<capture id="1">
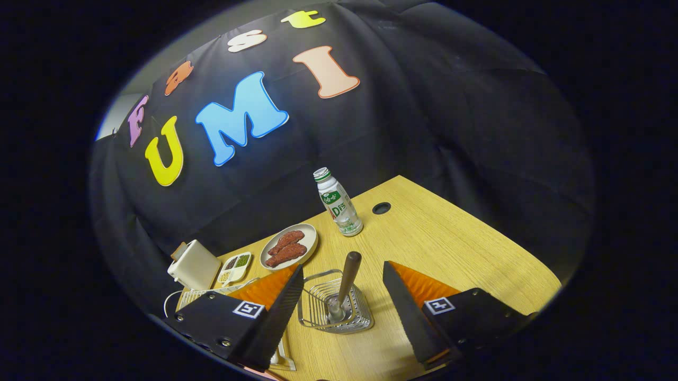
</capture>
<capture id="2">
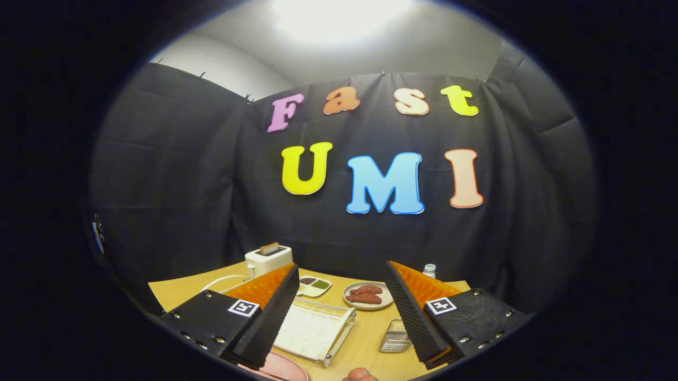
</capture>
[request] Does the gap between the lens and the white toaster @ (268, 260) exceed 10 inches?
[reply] yes
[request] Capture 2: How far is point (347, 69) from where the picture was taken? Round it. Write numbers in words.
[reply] sixty-two inches
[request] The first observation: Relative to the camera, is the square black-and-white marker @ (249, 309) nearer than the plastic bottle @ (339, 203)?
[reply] yes
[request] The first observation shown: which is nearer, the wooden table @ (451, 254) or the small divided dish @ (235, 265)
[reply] the wooden table
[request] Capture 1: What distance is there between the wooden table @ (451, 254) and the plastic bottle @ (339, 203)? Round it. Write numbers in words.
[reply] eleven inches
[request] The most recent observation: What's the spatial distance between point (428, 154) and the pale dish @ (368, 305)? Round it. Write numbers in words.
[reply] twenty-nine inches
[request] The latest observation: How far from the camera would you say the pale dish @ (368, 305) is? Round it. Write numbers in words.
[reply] nineteen inches
